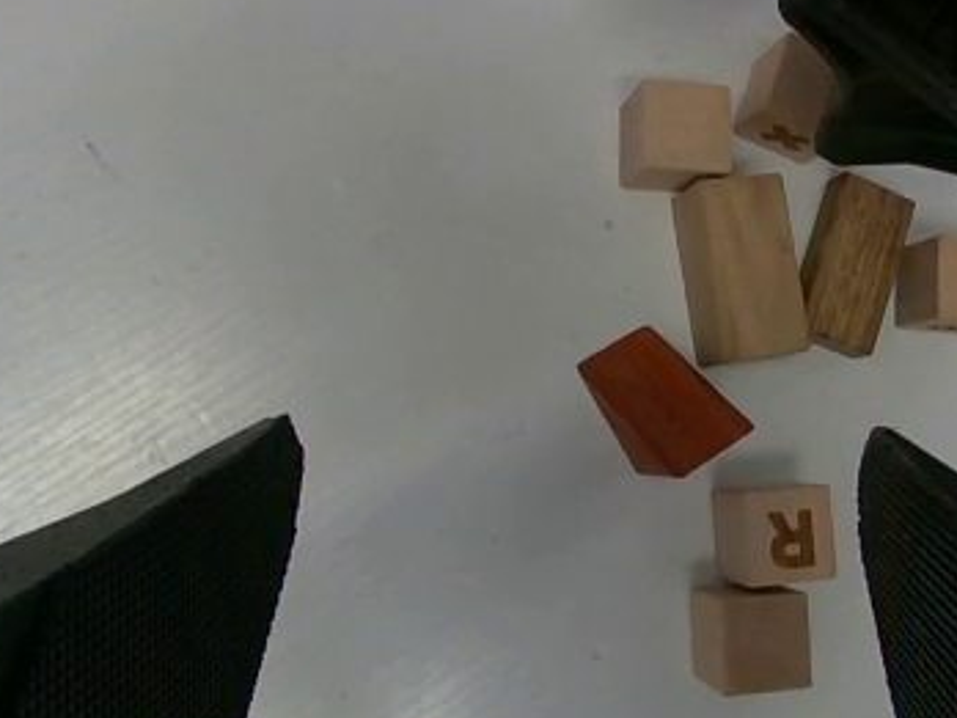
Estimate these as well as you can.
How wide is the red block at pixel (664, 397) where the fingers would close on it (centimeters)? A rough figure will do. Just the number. 3
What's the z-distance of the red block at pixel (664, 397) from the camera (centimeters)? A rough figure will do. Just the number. 34
